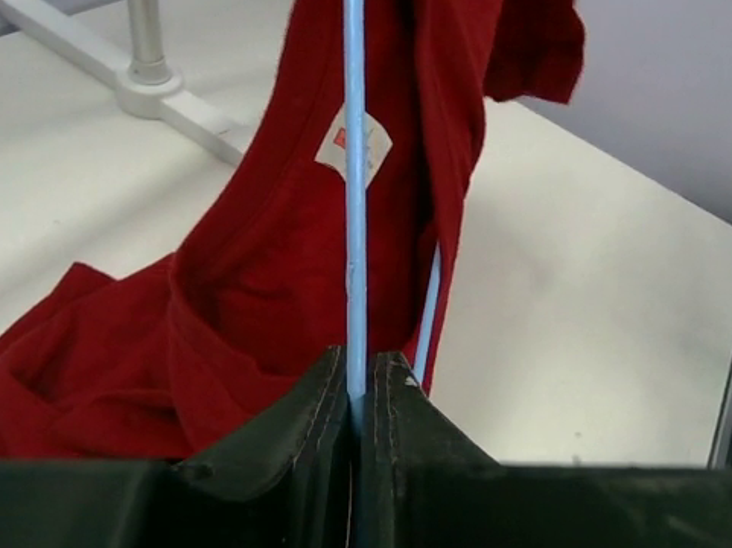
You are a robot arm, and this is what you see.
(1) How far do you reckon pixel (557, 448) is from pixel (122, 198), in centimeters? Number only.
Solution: 37.1
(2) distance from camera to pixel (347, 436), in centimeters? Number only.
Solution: 10.4
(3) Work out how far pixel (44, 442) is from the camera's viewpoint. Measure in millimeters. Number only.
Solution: 305
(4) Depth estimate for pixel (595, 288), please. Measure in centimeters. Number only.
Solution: 52.3
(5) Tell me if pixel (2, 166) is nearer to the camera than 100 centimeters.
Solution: yep
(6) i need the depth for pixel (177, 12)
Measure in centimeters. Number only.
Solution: 65.8
